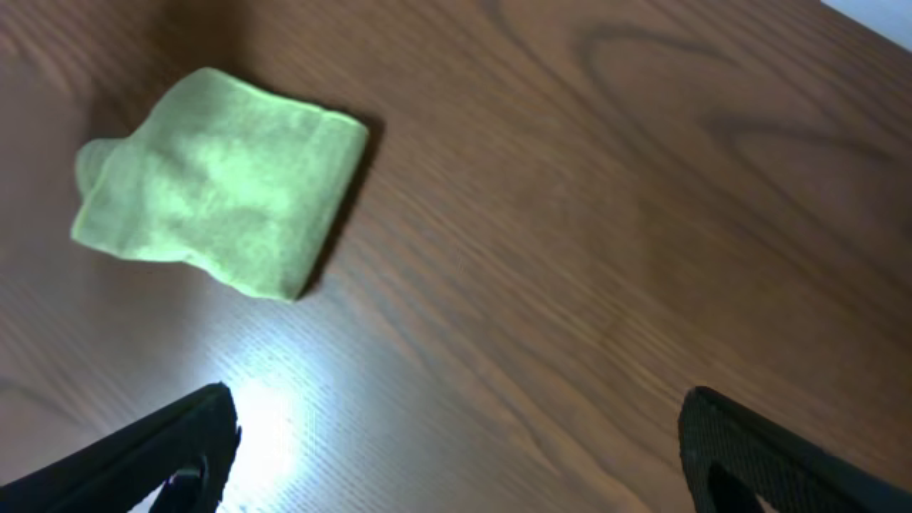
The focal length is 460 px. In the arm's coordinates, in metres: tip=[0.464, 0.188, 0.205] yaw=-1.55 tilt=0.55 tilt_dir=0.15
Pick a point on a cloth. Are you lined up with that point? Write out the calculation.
Cloth: pixel (214, 191)
Where the gripper would land: (480, 345)
Offset right in the picture ≈ -0.172 m
Offset up in the picture ≈ 0.100 m
Picture right, in the arm's axes = (cos(yaw), sin(yaw)) = (cos(-1.55), sin(-1.55)) = (0.021, -1.000)
Picture up, in the arm's axes = (-sin(yaw), cos(yaw)) = (1.000, 0.021)
Move = offset right × picture right + offset up × picture up = -0.172 × (0.021, -1.000) + 0.100 × (1.000, 0.021) = (0.096, 0.174) m
Target = tip + move = (0.464, 0.188) + (0.096, 0.174) = (0.560, 0.362) m
Distance to move = √(0.096² + 0.174²) = 0.199 m
Lined up (within 0.02 m)? 0.199 ≥ 0.02, so no
